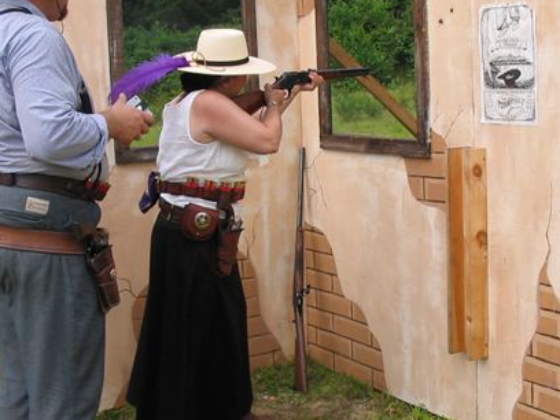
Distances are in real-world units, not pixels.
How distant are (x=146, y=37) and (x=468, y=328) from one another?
4.71 m

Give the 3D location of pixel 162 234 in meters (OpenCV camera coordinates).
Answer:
(-0.46, 0.10, 3.53)

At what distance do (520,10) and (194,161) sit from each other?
1322 mm

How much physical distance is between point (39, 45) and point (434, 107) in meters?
1.87

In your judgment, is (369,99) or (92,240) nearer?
(92,240)

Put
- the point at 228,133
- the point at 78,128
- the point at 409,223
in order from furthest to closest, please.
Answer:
1. the point at 409,223
2. the point at 228,133
3. the point at 78,128

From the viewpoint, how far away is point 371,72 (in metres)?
4.08

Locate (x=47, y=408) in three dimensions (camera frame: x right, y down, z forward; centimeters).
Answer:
(-69, 58, 262)

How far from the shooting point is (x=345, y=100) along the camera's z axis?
4.53 meters

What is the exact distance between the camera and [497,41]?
3412 millimetres

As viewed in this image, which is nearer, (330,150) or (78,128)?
(78,128)

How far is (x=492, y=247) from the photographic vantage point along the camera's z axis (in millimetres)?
3545

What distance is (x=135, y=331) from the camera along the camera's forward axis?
13.7ft

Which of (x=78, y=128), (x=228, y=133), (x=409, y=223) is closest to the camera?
(x=78, y=128)

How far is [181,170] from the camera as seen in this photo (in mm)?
3405

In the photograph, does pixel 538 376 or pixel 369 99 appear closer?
pixel 538 376

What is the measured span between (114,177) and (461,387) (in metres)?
1.74

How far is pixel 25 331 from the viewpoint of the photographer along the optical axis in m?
2.62

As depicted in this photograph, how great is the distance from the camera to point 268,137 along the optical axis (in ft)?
10.9

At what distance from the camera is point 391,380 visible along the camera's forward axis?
418cm

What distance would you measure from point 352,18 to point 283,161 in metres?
2.41

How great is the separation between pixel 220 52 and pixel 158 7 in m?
5.50

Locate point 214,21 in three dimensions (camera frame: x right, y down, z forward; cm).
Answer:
(-62, -179, 840)
